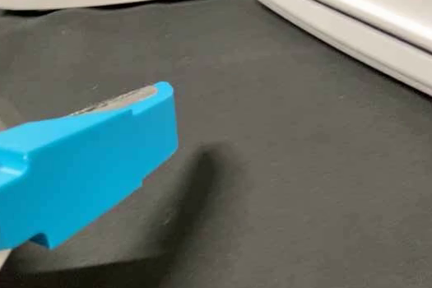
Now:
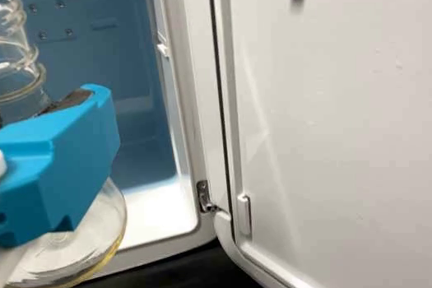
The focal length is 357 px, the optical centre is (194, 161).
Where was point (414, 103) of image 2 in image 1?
out of view
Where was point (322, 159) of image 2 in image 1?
out of view
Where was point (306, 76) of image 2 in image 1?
out of view
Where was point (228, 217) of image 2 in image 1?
out of view
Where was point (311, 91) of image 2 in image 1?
out of view
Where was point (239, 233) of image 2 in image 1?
out of view
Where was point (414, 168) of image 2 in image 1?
out of view
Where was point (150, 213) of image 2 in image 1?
out of view
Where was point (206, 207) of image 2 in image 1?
out of view
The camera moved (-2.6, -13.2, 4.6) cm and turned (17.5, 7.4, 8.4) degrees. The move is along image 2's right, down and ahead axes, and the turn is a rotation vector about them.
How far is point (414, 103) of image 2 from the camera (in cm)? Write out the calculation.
In image 1: out of view, so can't triangulate
Estimated depth ≈ 14.4 cm
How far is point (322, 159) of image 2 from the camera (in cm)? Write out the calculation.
In image 1: out of view, so can't triangulate
Estimated depth ≈ 19.1 cm
